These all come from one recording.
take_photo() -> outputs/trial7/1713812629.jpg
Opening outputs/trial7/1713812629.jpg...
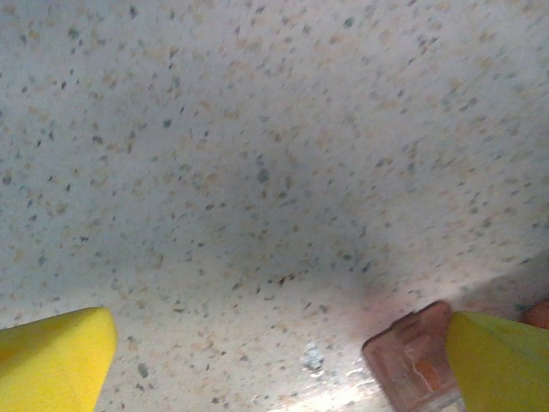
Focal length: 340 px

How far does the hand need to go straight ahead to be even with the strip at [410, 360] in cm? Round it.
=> 2 cm.
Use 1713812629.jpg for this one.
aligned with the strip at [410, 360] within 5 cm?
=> No.
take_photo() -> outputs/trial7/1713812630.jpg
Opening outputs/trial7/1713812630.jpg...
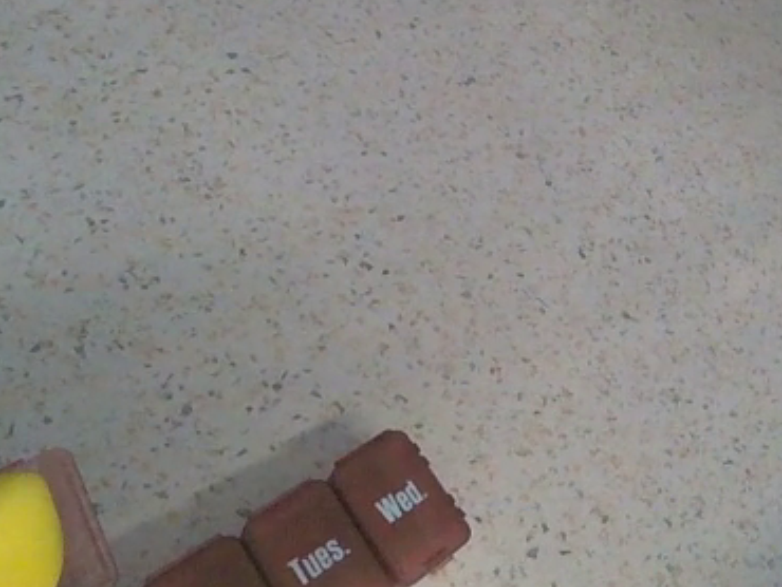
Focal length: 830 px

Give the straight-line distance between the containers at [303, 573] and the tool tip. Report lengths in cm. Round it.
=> 14 cm.
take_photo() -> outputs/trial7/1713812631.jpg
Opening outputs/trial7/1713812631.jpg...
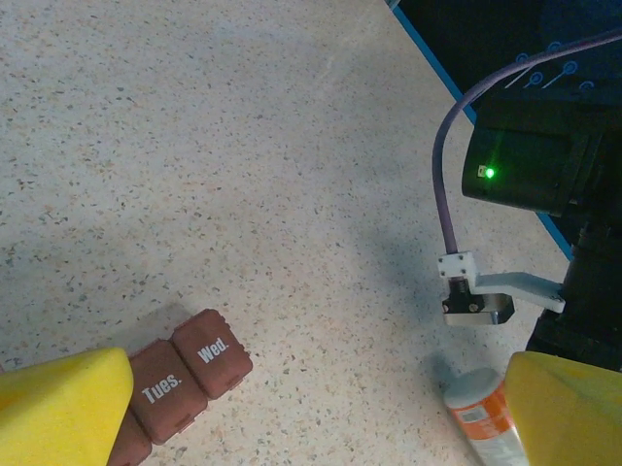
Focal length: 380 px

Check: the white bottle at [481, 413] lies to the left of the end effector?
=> No.
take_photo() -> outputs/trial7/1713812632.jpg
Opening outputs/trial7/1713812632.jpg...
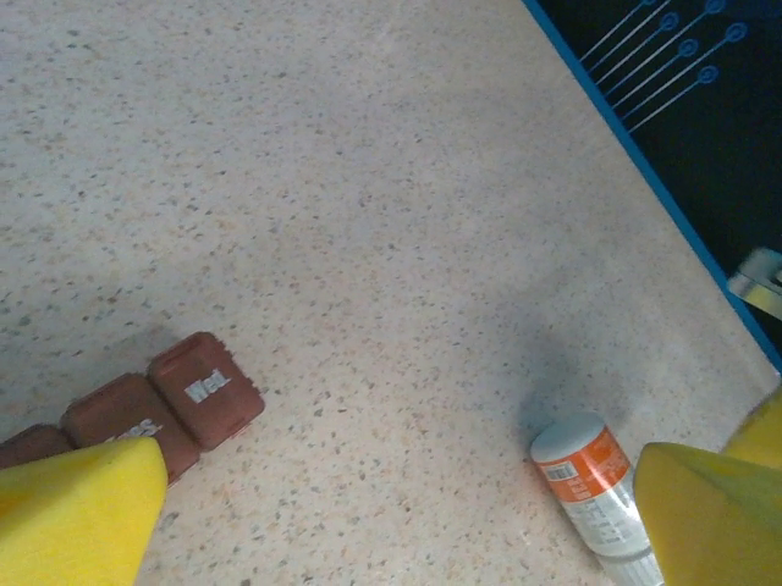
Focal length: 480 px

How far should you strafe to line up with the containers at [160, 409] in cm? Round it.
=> Left by 8 cm.
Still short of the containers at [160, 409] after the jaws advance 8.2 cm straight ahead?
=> No.
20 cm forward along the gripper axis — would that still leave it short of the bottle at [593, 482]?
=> No.
